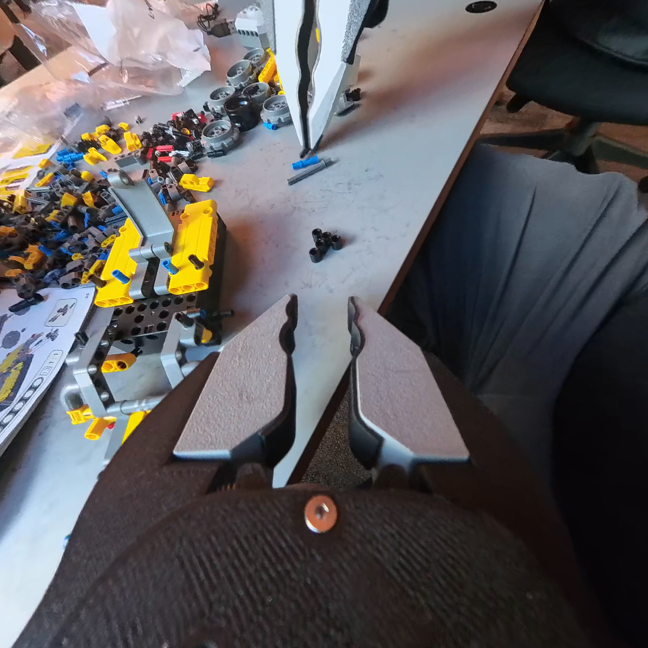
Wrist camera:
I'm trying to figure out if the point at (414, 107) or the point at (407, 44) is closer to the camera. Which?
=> Depth-wise, of the point at (414, 107) and the point at (407, 44), the nearer is the point at (414, 107).
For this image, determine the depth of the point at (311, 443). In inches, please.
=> The camera sees the point at (311, 443) at a depth of 5.7 inches.
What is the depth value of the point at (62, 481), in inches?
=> The point at (62, 481) appears at a camera distance of 6.0 inches.
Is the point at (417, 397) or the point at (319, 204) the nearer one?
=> Between the point at (417, 397) and the point at (319, 204), the one closer to the camera is the point at (417, 397).
